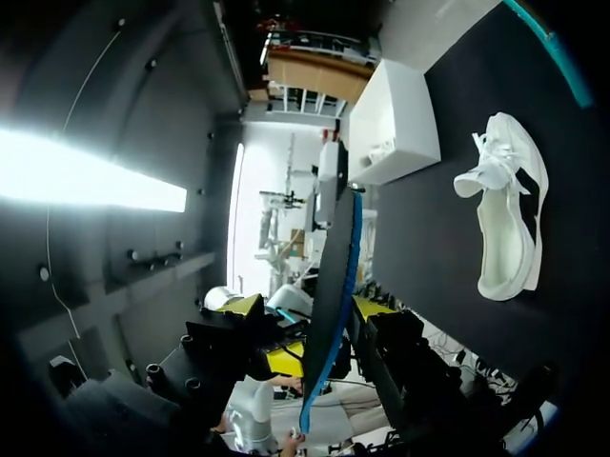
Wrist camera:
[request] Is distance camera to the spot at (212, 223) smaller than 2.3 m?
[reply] nope
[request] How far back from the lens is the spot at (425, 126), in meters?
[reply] 0.399 m.
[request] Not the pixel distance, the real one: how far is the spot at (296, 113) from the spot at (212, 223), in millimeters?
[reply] approx 3682 mm
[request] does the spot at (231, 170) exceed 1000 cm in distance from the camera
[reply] nope
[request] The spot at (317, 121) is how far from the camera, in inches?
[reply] It's 195.1 in away.
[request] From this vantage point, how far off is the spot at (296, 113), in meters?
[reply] The depth is 4.884 m.
